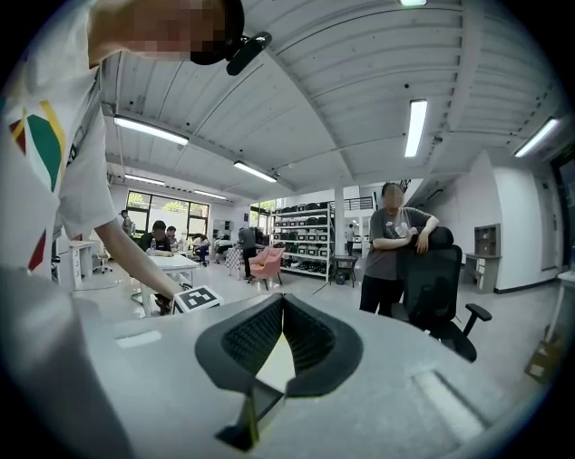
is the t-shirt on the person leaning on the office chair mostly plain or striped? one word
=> plain
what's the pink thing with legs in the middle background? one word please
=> chair
How much distance separates the camera from the standing person at pixel (396, 246), in meters? Answer in JSON.
=> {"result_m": 0.89}
At what distance from the camera does the spot at (207, 262) appear, in meters? Answer in JSON.
=> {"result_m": 4.32}
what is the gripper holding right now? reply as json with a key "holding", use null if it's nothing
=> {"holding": null}
Next, the distance between the standing person at pixel (396, 246) and the spot at (405, 250). In meters, please. Answer in JSON.
=> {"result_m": 0.08}
